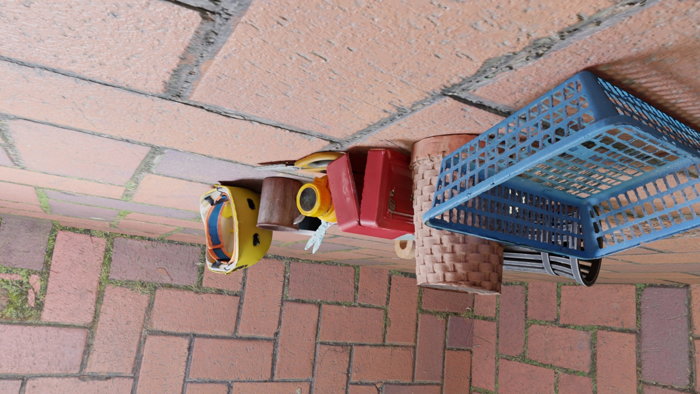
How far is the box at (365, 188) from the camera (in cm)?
82.9
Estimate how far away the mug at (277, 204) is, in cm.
106.6
